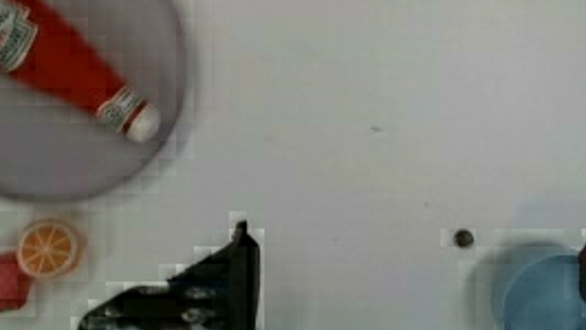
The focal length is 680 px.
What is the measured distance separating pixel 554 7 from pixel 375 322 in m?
0.32

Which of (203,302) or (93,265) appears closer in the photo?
(203,302)

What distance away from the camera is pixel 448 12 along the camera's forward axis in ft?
2.01

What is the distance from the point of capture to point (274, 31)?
0.61 m

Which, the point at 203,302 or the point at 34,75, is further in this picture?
the point at 34,75

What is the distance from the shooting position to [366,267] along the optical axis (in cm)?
61.0

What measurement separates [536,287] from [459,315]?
2.78 inches

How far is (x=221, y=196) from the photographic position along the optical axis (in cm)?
60.3

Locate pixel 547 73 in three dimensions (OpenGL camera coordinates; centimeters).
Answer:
(22.8, 8.2, -61.1)

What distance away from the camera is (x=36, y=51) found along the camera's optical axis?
516 millimetres

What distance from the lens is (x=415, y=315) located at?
608mm

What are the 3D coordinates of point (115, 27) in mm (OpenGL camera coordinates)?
(-148, 115, -561)

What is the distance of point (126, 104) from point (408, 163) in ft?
0.83

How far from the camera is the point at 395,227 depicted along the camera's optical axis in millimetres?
611

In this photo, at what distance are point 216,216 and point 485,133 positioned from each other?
25.3cm

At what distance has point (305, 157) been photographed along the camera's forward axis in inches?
24.12

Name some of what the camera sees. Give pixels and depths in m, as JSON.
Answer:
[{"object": "orange slice", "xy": [49, 247], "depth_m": 0.550}, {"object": "blue cup", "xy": [547, 315], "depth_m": 0.600}]

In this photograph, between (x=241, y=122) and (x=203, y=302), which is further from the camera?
(x=241, y=122)
